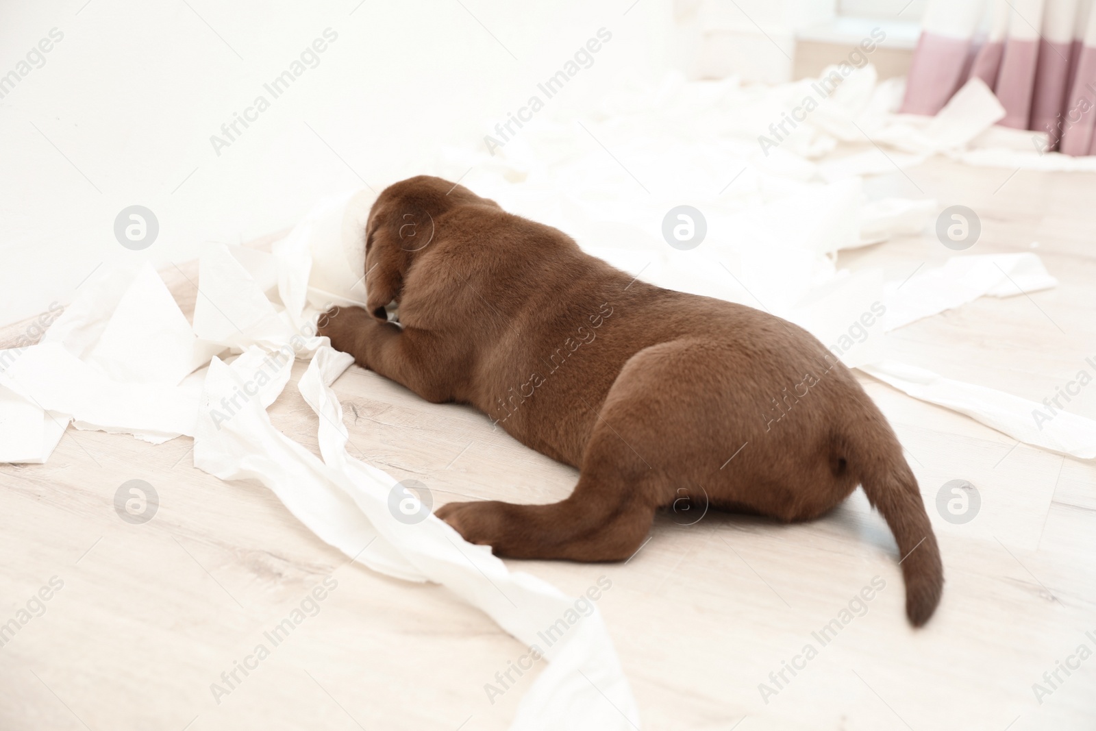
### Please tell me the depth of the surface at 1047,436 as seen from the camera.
0.923 meters.

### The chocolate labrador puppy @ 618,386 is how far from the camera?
0.807 meters.

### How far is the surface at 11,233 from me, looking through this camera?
0.960 meters.

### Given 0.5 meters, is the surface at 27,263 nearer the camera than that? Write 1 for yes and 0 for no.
0

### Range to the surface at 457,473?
0.886 meters.

